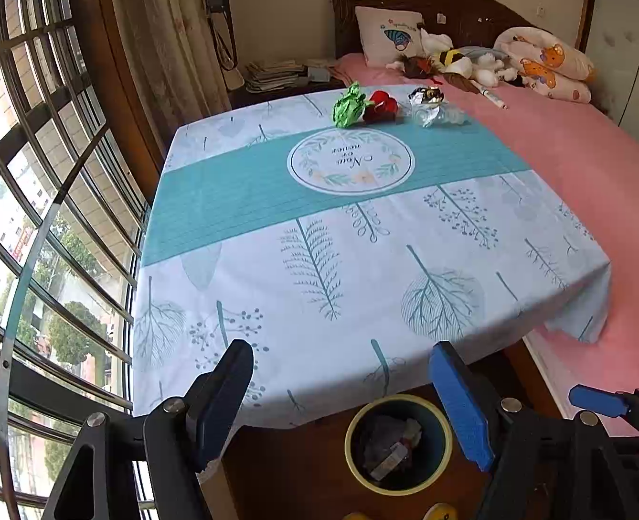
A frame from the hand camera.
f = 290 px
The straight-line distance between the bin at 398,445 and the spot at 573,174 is 95.5 cm.
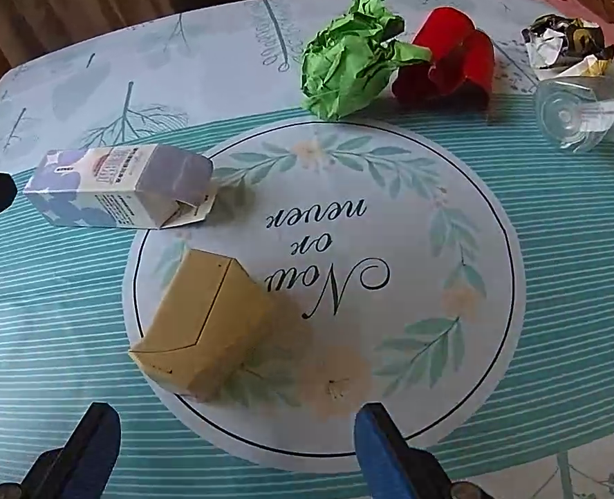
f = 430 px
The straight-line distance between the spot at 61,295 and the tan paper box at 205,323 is 10.2 cm.
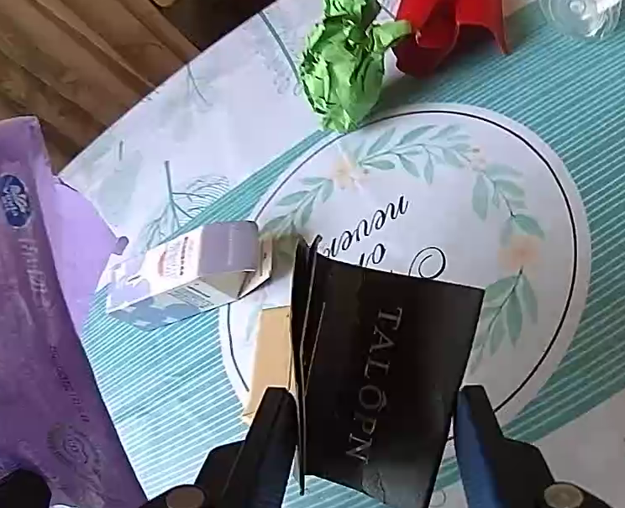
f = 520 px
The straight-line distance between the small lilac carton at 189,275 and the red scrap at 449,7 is 21.4 cm.
